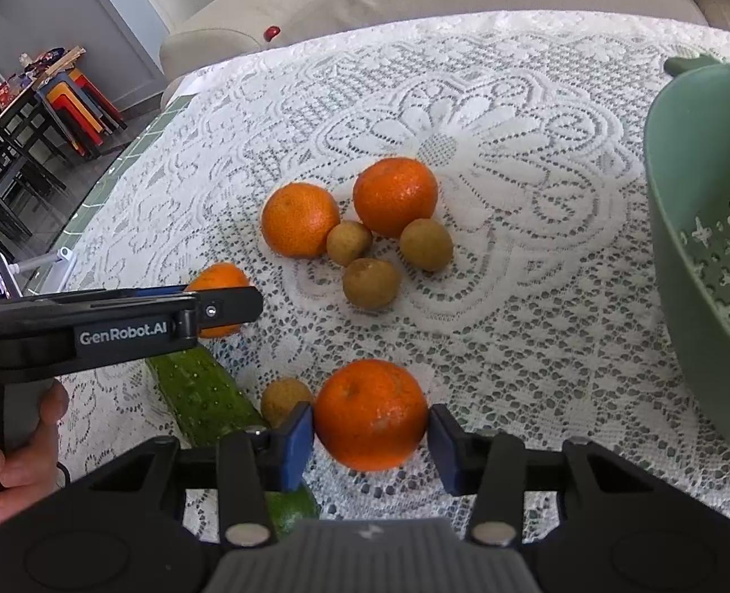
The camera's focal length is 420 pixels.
At what distance from the camera does the green colander at pixel (725, 249) appear? No need to be exact.
16 cm
I'd like the distance from the camera to the spot at pixel (568, 422). No need to be exact.
15 cm
Tell which is farther away: the spot at pixel (185, 107) or the spot at pixel (112, 111).
The spot at pixel (112, 111)
Which is the more distant of the spot at pixel (625, 486) and the spot at pixel (358, 210)?
The spot at pixel (358, 210)
Estimate the distance between the camera and the spot at pixel (201, 26). No need to be exact.
70 cm
What's the distance to the spot at pixel (233, 336) from the camera position? No need to be exact.
24 cm
